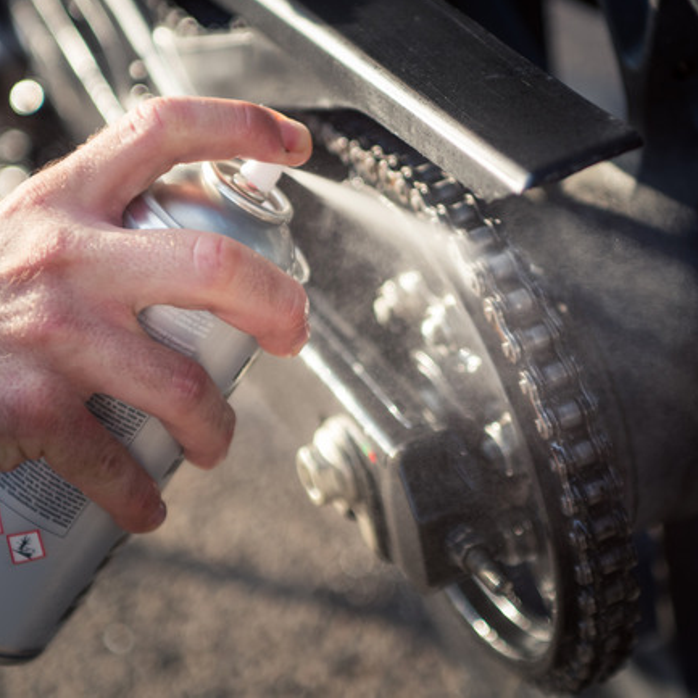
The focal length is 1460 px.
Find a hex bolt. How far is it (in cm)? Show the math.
Position in the image: (331, 466)
Opposite edges: (331, 503), (332, 418)
Apparent size = √((332 - 331)² + (503 - 418)²) = 85 px
Actual size ≈ 3.0 cm
Distance from the camera = focal length × actual size / apparent size = 1460 × 3.0 / 85 = 51.5 cm
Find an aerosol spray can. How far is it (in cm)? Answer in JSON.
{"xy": [36, 515], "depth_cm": 47.5}
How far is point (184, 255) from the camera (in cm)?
42.8
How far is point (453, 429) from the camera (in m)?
0.481
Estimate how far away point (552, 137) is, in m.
0.412
